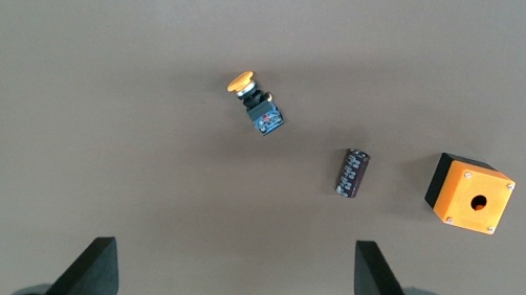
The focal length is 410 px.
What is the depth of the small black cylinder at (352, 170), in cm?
57.2
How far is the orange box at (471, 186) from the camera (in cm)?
53.9
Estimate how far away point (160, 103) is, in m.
0.540
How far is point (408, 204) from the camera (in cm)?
58.2
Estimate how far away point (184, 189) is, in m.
0.570
